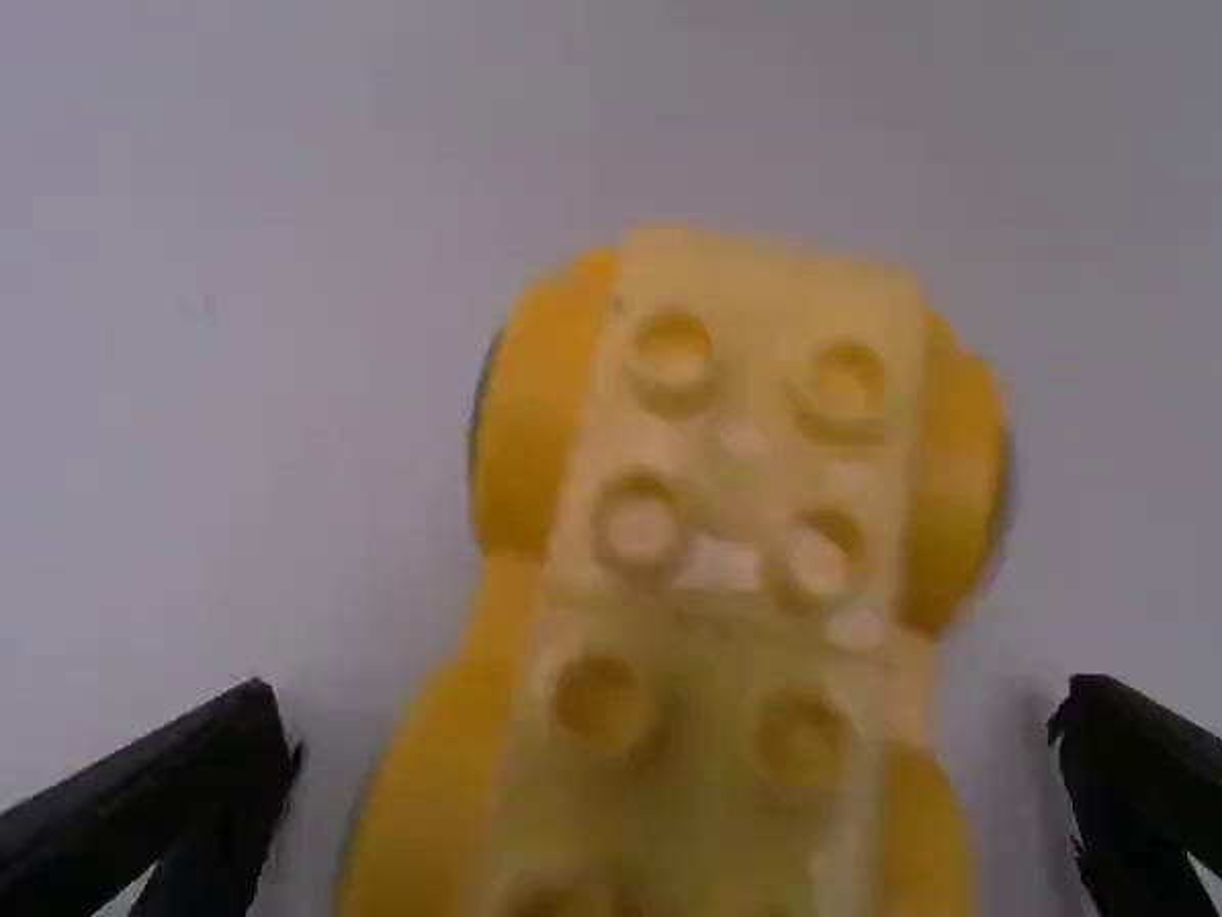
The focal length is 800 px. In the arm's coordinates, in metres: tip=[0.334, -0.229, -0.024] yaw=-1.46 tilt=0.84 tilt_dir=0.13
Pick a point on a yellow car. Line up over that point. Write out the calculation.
Yellow car: at (719, 459)
Going straight down, the gripper lands at: (676, 723)
Offset right in the picture ≈ 0.006 m
Offset up in the picture ≈ 0.024 m
Picture right, in the arm's axes = (cos(yaw), sin(yaw)) = (cos(-1.46), sin(-1.46)) = (0.111, -0.994)
Picture up, in the arm's axes = (-sin(yaw), cos(yaw)) = (0.994, 0.111)
Move = offset right × picture right + offset up × picture up = 0.006 × (0.111, -0.994) + 0.024 × (0.994, 0.111) = (0.025, -0.003) m
New position = tip + move = (0.334, -0.229) + (0.025, -0.003) = (0.359, -0.232) m
Length of the move = √(0.025² + (-0.003)²) = 0.025 m
Lined up already (within 0.02 m)? 0.025 ≥ 0.02, so no
